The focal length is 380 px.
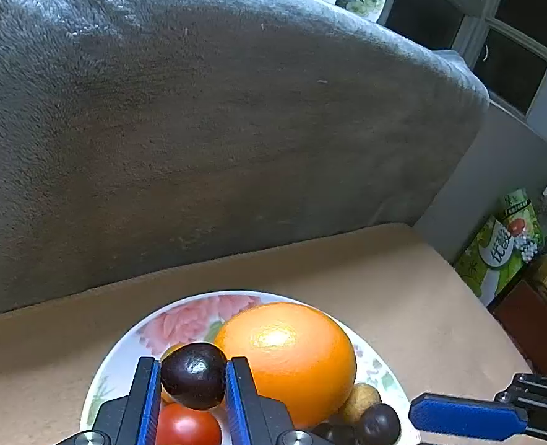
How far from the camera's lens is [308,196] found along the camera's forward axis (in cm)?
27.3

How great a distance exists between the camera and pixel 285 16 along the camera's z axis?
0.167 meters

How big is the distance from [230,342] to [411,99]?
22.3cm

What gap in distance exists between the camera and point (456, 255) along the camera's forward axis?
0.732 m

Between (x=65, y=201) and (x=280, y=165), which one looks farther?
(x=280, y=165)

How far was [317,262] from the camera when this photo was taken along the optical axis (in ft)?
0.982

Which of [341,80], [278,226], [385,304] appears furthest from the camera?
[385,304]

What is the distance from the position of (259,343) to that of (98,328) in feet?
0.302

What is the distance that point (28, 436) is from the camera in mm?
130

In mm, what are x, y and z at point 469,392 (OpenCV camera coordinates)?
(170, 130, 264)

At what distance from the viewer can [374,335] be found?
0.270 meters

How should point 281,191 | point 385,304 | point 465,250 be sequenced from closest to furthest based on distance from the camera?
point 281,191
point 385,304
point 465,250

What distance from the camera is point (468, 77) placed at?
0.323 metres

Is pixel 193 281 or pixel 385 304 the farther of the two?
pixel 385 304

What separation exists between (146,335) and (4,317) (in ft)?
0.253

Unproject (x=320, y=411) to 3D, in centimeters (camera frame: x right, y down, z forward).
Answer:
(2.5, 8.6, 16.1)

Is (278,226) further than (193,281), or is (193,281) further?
(278,226)

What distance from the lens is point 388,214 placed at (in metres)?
0.376

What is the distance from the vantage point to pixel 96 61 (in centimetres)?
12.0

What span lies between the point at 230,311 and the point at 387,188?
0.198 m

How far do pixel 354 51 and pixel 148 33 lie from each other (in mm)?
126

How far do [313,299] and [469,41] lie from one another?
1.921 m

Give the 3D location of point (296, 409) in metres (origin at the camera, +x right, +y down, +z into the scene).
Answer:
(0.013, 0.082, 0.155)
